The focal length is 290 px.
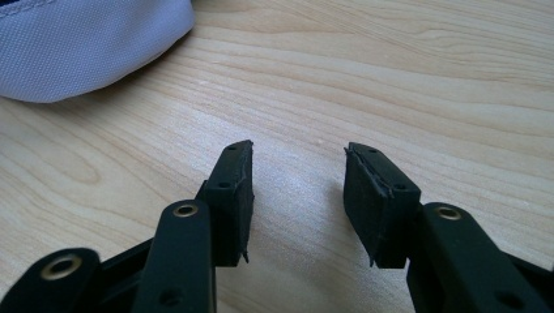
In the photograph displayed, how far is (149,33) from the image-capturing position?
0.417 feet

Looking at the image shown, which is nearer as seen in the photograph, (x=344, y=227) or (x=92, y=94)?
(x=344, y=227)

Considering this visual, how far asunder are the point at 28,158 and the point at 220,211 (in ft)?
0.34

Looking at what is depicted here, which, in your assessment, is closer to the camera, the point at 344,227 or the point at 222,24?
the point at 344,227

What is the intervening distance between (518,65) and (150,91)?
188 mm

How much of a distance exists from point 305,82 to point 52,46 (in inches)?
3.99

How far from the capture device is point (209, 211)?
0.216 ft

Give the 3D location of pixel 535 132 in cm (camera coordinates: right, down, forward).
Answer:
(11.6, -1.1, 12.6)

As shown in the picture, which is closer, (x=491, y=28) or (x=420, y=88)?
(x=420, y=88)

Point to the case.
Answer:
(85, 44)

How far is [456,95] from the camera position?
0.449 feet

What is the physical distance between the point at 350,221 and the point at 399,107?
0.06m

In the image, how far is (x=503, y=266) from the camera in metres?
0.05

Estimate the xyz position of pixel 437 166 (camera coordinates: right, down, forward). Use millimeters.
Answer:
(66, 4, 117)

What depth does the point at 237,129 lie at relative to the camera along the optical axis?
12.5 cm

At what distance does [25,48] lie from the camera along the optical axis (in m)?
0.09

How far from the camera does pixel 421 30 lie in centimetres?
16.2

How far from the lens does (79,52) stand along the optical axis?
4.18 inches
